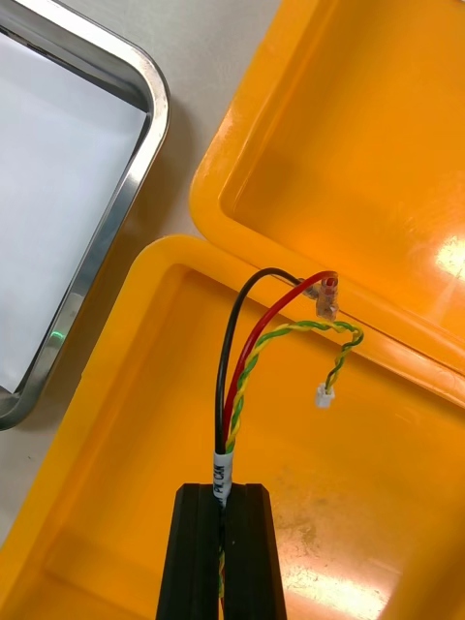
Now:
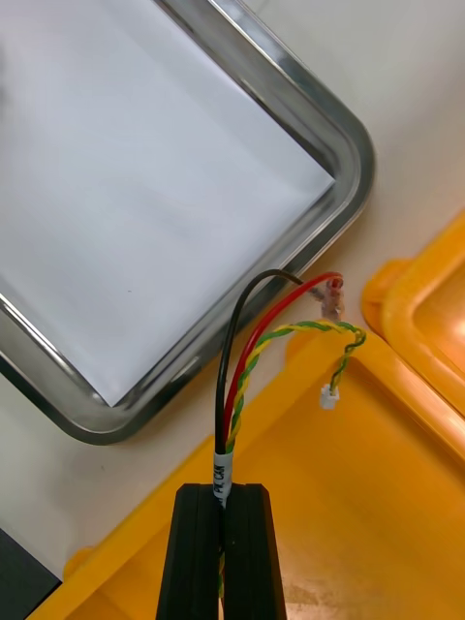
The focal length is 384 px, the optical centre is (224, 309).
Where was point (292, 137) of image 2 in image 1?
[99, 86]
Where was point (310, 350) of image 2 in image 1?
[137, 268]
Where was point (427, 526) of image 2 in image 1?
[347, 422]
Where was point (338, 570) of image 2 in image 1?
[279, 490]
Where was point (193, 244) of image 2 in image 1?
[40, 215]
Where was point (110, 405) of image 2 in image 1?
[11, 392]
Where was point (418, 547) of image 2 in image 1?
[345, 446]
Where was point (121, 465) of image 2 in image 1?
[45, 450]
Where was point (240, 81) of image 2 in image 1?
[35, 46]
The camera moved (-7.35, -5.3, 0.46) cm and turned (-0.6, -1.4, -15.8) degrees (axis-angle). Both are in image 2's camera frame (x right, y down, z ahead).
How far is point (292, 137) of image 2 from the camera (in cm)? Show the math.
Match in image 1: (99, 86)
Lens distortion: small
With the camera's turn undone = (99, 86) rotated by (0.6, 1.4, 15.8) degrees = (174, 57)
Parallax in x = 174 - 292 = -118 px
Pixels from centre = 174 - 224 = -50 px
Depth = (focal length × move right - pixels from centre × move ahead) / parallax = (384 × (-7.35) - (-50) × 0.46) / (-118) = (-2822.4 - (-23)) / (-118) = -2799.4 / (-118) = 23.7 cm
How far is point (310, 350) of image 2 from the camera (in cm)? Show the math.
Match in image 1: (137, 268)
Lens distortion: small
With the camera's turn undone = (137, 268) rotated by (0.6, 1.4, 15.8) degrees = (161, 243)
Parallax in x = 161 - 310 = -149 px
Pixels from centre = 161 - 224 = -63 px
Depth = (focal length × move right - pixels from centre × move ahead) / parallax = (384 × (-7.35) - (-63) × 0.46) / (-149) = (-2822.4 - (-28.98)) / (-149) = -2793.42 / (-149) = 18.7 cm
